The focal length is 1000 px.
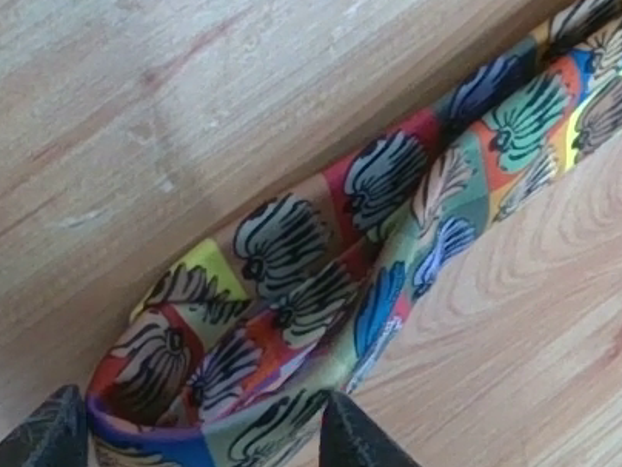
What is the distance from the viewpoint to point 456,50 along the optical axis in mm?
180

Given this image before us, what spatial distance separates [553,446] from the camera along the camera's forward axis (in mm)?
263

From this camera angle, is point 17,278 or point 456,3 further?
point 456,3

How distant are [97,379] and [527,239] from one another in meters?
0.102

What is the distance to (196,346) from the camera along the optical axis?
160mm

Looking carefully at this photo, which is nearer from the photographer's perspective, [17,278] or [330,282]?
[17,278]

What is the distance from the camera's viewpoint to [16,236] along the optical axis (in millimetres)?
145

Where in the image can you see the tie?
(248,349)

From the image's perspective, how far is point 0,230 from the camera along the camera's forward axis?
143 mm

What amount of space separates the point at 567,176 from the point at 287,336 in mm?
79

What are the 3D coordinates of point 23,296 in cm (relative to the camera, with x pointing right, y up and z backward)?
(-4.5, -1.0, -15.1)

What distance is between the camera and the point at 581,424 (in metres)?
0.266

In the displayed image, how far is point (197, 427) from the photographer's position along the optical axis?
0.151m

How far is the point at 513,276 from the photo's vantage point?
220 mm

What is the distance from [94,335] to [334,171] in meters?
0.048

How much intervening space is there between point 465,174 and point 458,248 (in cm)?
1.6

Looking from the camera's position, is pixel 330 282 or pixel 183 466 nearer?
pixel 183 466

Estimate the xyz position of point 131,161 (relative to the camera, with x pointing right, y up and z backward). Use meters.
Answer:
(-0.028, 0.011, -0.151)
